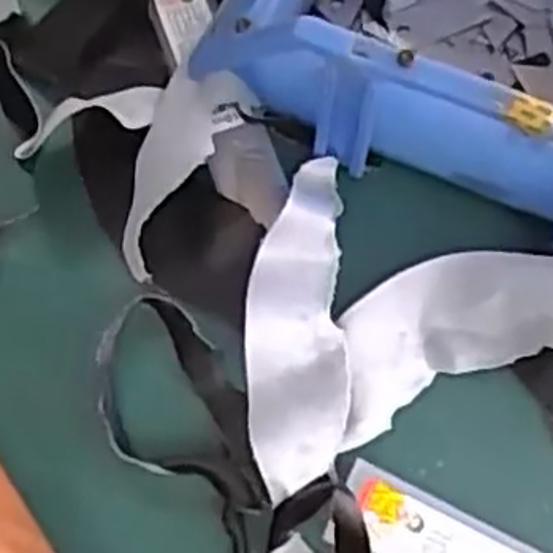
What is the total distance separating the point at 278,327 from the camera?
0.318m

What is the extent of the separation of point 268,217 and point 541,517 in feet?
0.413

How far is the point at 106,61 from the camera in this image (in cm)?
35.7

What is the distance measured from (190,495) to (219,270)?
7.0 centimetres

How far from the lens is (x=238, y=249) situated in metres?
0.327

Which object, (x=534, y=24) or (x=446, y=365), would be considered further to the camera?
(x=534, y=24)

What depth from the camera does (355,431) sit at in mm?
309

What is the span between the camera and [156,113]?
13.45 inches

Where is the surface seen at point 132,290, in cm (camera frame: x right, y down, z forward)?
(-4.7, 0.4, 32.4)

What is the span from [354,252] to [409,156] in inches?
1.51

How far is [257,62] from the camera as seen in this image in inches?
11.99

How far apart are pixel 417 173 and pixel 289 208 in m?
0.052

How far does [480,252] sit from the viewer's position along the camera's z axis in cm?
32.9

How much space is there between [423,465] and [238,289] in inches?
3.17

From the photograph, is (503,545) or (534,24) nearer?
(503,545)

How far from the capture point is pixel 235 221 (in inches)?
12.91

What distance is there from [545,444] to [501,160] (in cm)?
9.0

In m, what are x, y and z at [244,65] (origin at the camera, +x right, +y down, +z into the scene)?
(-0.010, -0.069, 0.311)

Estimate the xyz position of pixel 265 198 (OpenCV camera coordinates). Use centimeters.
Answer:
(-0.4, -2.7, 32.9)

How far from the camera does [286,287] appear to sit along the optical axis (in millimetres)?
320
